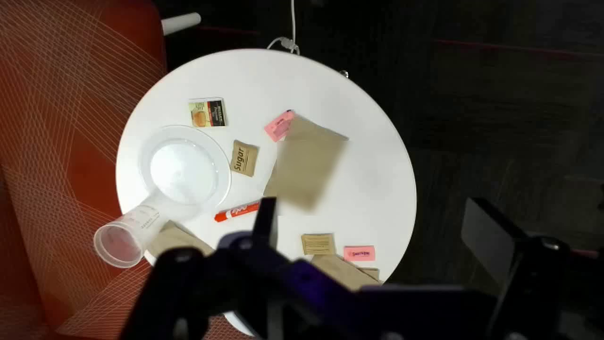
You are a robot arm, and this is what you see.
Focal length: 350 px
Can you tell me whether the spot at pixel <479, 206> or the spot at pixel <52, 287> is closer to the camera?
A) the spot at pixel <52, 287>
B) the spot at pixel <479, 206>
B
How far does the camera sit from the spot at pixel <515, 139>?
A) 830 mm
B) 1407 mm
B
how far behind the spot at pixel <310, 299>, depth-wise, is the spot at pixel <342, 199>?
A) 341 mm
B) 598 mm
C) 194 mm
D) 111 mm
B
